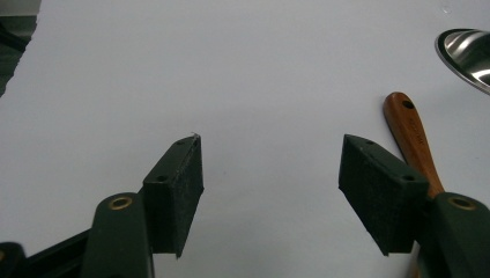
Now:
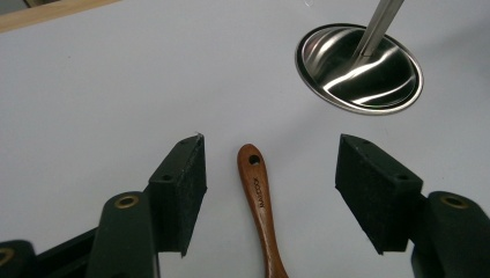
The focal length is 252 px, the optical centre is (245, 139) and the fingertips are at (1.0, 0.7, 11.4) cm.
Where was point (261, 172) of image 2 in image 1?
[416, 115]
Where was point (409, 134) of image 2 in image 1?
out of view
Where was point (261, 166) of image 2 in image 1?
[414, 111]
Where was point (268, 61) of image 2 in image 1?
[408, 42]
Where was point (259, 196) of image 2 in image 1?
[417, 133]
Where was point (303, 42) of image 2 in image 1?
[444, 35]
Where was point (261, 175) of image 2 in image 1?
[416, 117]
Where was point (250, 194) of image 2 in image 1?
[404, 130]
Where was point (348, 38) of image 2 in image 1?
out of view
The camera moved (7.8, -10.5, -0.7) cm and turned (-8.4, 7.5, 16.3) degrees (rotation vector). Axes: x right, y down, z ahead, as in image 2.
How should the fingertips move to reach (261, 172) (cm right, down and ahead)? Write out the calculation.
Match in image 1: (416, 115)
Lens distortion: small
Without the rotation = (416, 115) rotated by (8.4, -7.5, -16.3) degrees = (359, 39)
Shift in y = 39 − 172 = -133 px
Pixels from centre = 39 − 139 = -100 px
Depth = (focal length × move down − pixels from centre × move ahead) / shift = (252 × (-10.5) − (-100) × (-0.7)) / (-133) = (-2646 − 70) / (-133) = -2716 / (-133) = 20.4 cm
Right of the camera = (x − centre x) × depth / focal length = (261 − 245) × 20.4 / 252 = 1.3 cm
Down from the camera = (y − centre y) × depth / focal length = (172 − 139) × 20.4 / 252 = 2.7 cm
Offset = (right, down, depth) − fingertips = (1.3, 2.7, 20.4) − (1.0, 0.7, 11.4) = (0.3, 2.0, 9.0) cm
Between the fingers? no
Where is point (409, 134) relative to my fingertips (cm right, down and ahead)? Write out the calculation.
Match in image 1: out of view, so can't triangulate
Depth by eye ≈ 24.7 cm
Right of the camera ≈ 16.3 cm
Down from the camera ≈ -0.4 cm
Offset = (right, down, depth) − fingertips = (16.3, -0.4, 24.7) − (1.0, 0.7, 11.4) = (15.3, -1.1, 13.3) cm
Between the fingers? no
